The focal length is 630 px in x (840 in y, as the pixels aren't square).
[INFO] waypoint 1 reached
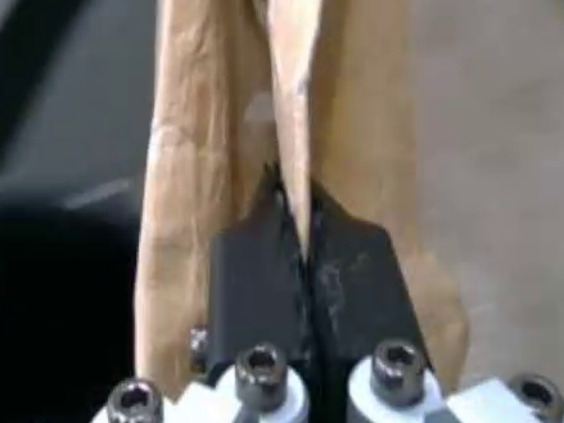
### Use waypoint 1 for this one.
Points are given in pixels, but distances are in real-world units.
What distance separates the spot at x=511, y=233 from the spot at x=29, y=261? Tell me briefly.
roughly 18.0 inches

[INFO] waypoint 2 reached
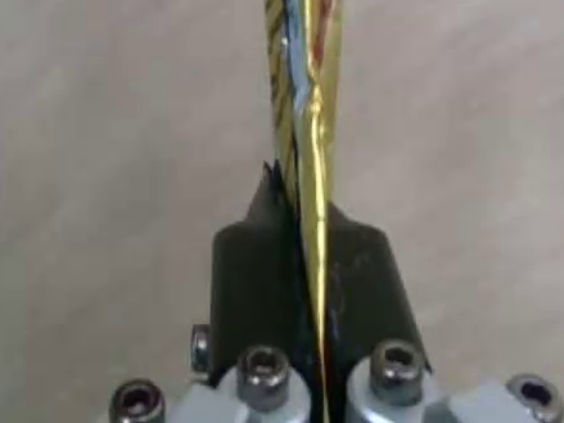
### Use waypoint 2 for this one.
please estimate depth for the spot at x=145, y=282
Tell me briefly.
Somewhere near 8.5 inches.

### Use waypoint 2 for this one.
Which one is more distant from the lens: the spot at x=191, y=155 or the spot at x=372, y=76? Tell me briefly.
The spot at x=372, y=76 is more distant.

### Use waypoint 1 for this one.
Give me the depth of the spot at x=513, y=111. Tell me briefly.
About 26.9 inches.

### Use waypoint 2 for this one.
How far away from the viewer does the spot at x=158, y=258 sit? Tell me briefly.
About 8.7 inches.

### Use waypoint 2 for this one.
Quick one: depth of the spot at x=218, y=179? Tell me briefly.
Its depth is about 9.3 inches.

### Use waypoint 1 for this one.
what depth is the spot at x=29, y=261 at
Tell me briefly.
Estimated at 11.8 inches.

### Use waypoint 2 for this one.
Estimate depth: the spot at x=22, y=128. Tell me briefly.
I'd estimate 8.7 inches.

